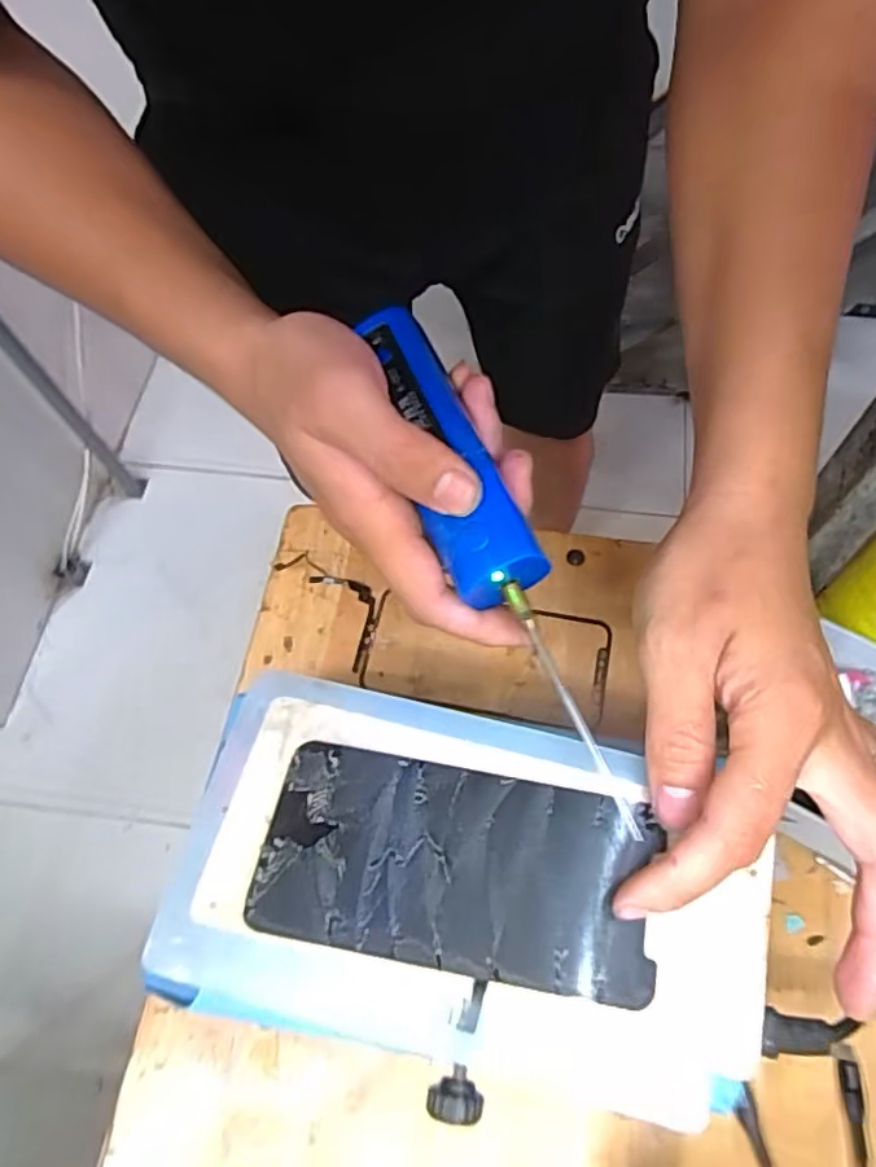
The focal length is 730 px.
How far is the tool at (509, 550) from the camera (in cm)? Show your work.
Edge pixels: (364, 322), (643, 839)
Physical span parallel to the image plane ~ 22.5 cm
Span in pixels = sqrt((643 - 364)**2 + (839 - 322)**2) = 587 px
Depth = focal length * physical span / span in pixels = 730 * 22.5 / 587 = 28.0 cm
